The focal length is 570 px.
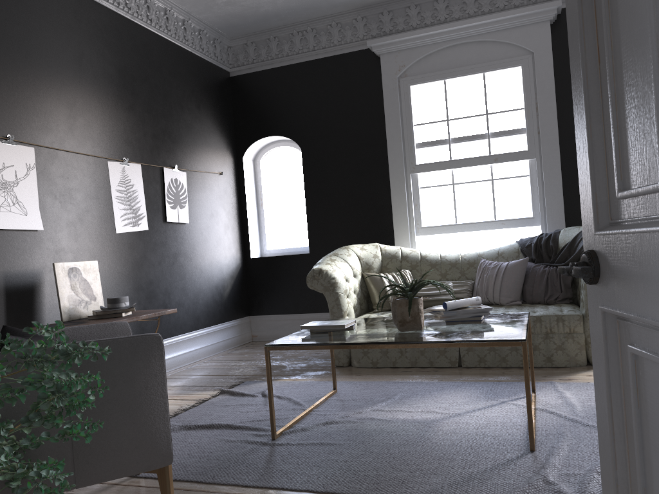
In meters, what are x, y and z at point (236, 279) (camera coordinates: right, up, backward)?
(-1.18, -0.27, -7.23)

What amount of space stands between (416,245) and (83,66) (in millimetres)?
3865

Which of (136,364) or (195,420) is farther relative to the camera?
(195,420)

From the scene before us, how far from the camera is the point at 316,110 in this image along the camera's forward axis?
23.1 ft

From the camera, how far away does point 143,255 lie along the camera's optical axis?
5575 millimetres

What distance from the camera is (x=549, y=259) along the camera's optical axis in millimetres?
5436

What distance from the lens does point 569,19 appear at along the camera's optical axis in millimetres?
1314

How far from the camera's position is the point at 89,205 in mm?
4948

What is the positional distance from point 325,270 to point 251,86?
3223 millimetres

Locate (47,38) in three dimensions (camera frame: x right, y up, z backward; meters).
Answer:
(-2.29, 1.78, -4.64)

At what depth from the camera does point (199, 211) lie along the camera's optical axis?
6.56 meters

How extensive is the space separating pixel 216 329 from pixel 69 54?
3.28 m

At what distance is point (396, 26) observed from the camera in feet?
21.7

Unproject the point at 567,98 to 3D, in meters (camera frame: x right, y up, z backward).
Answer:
(2.54, 1.70, -6.07)

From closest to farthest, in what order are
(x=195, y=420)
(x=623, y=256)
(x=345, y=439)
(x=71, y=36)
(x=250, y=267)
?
(x=623, y=256) → (x=345, y=439) → (x=195, y=420) → (x=71, y=36) → (x=250, y=267)

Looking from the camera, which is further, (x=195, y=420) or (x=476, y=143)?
(x=476, y=143)

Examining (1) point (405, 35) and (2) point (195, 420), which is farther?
(1) point (405, 35)

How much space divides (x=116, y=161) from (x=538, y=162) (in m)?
4.29

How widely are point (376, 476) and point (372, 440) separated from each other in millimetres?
510

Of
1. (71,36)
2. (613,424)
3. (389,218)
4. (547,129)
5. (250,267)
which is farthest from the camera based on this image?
(250,267)

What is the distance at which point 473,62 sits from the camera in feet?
20.7

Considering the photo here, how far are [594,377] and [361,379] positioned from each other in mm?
3504

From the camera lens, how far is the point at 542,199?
609 cm
